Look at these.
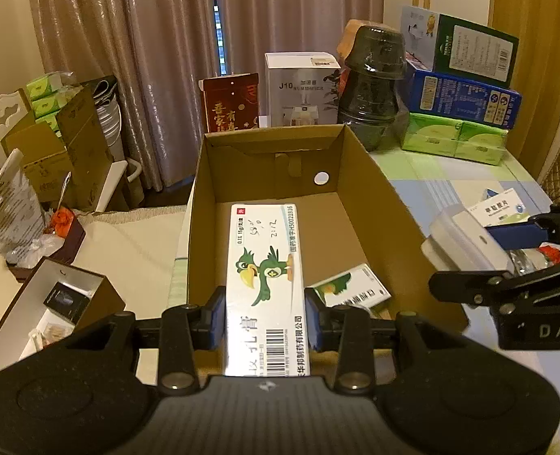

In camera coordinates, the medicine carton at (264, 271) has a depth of 149 millimeters.
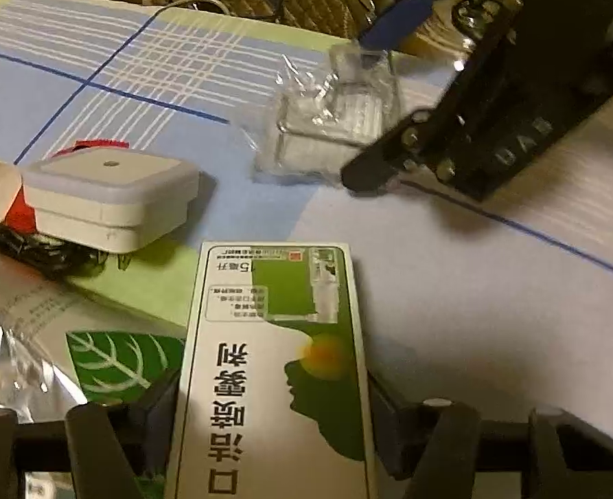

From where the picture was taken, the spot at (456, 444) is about 82 millimeters away.
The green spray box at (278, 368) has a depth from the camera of 140 millimeters.
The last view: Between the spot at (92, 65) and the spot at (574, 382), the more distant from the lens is the spot at (92, 65).
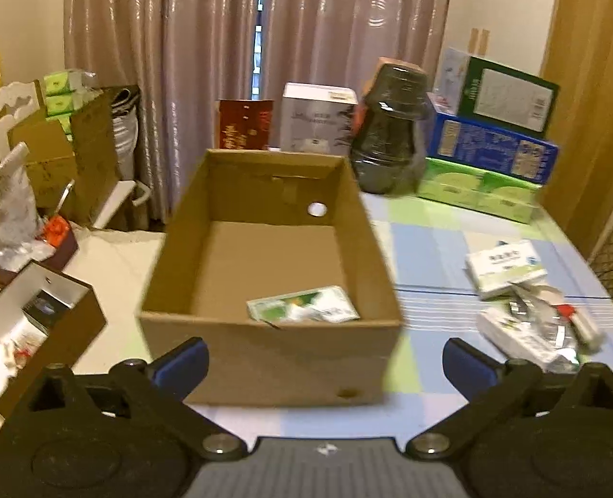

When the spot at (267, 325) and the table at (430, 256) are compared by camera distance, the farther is the table at (430, 256).
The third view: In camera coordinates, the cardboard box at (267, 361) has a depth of 283 millimeters.
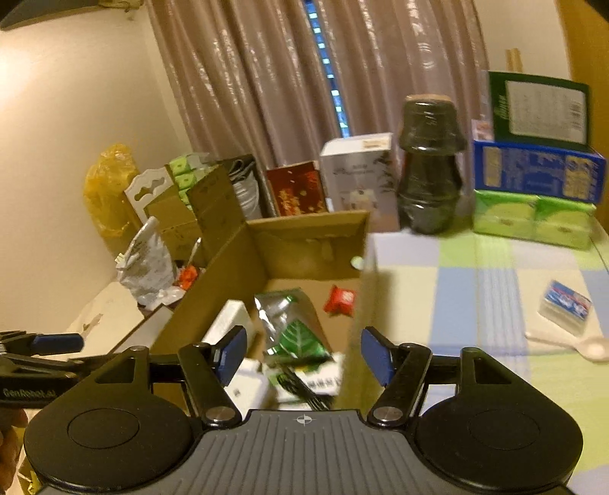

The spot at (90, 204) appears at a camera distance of 1172 millimeters.
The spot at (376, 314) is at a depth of 412 millimeters.
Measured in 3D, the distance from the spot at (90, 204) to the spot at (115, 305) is 559 millimeters.
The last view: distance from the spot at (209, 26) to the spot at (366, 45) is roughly 906 millimeters
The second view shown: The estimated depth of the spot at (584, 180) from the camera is 235 millimeters.
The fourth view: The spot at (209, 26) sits 1153 millimeters from the camera.
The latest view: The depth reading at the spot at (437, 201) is 468 millimeters.
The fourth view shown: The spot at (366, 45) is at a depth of 1078 millimeters.
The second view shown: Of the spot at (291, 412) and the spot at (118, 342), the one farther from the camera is the spot at (118, 342).
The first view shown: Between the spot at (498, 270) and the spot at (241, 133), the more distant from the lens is the spot at (241, 133).
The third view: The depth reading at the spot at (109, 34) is 1329 millimeters.
